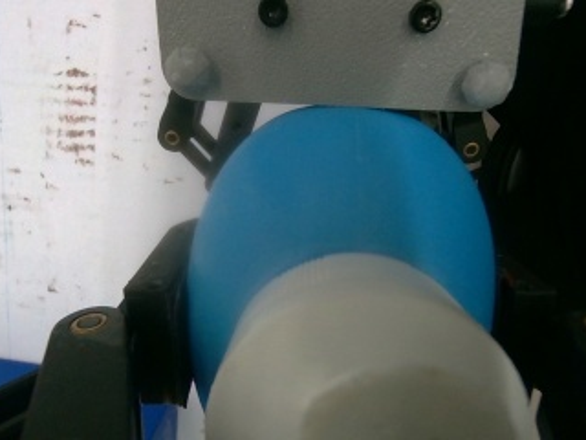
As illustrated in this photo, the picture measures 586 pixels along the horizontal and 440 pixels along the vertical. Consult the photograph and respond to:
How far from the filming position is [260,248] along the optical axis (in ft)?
0.24

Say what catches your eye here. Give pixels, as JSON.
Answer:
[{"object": "white cap", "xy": [368, 367]}]

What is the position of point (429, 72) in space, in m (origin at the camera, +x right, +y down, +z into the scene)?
(0.035, -0.038, 0.104)

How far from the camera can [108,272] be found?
1.106ft

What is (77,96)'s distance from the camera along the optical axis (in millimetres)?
307

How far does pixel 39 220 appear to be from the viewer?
0.33m

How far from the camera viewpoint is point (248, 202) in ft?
0.26

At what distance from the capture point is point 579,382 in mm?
63

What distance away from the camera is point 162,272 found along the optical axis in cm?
8.0

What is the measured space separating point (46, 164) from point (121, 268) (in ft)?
0.34

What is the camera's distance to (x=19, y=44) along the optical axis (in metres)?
0.30

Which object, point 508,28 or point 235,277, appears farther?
point 508,28

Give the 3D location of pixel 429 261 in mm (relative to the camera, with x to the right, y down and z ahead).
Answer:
(25, 8, 74)

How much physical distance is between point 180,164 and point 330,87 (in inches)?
10.09

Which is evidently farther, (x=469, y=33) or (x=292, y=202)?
(x=469, y=33)

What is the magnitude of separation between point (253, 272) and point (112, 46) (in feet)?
0.98

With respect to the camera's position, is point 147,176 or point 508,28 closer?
point 508,28

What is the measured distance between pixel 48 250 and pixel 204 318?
31.8 cm
